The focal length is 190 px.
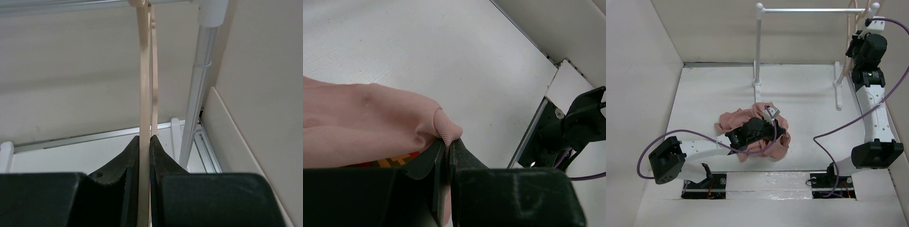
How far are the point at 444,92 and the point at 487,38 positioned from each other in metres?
0.20

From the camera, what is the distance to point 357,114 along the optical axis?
25.3 centimetres

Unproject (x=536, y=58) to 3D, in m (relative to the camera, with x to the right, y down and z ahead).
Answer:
(0.223, -0.159, 0.509)

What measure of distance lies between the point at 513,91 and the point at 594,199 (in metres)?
0.30

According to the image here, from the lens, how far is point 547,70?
1.673ft

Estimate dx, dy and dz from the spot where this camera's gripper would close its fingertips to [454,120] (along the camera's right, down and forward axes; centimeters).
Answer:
(0.4, -0.9, 18.9)

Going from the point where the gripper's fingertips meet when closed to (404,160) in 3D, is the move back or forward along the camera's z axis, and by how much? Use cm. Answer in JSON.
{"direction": "forward", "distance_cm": 9.0}

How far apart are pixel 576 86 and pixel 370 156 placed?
1.847 feet

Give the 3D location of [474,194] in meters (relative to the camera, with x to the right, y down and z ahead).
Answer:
(0.003, 0.013, 0.031)

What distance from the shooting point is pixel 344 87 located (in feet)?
0.91

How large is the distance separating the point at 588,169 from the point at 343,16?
0.61 metres

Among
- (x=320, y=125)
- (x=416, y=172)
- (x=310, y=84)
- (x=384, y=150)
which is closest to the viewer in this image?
(x=416, y=172)

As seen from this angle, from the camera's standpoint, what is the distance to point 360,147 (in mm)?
210

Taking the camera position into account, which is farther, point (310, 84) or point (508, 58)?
point (508, 58)

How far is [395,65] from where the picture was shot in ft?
1.07

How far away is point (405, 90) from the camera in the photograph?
320mm

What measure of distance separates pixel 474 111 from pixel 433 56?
13.5 cm

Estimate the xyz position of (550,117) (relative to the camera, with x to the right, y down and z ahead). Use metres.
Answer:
(0.224, 0.004, 0.436)

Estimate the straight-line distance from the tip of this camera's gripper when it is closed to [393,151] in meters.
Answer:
0.08

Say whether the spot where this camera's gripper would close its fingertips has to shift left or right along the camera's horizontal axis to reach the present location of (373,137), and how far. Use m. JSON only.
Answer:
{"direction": "left", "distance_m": 0.091}

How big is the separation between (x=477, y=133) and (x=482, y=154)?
0.132 feet

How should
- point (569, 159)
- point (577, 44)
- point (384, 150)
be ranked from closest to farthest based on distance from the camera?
point (384, 150)
point (569, 159)
point (577, 44)

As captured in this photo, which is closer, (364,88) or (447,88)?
(364,88)

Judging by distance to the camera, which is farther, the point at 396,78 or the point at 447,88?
the point at 447,88

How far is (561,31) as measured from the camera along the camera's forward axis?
51.6 cm

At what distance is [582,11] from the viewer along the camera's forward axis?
462mm

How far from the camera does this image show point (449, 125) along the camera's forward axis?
0.13 meters
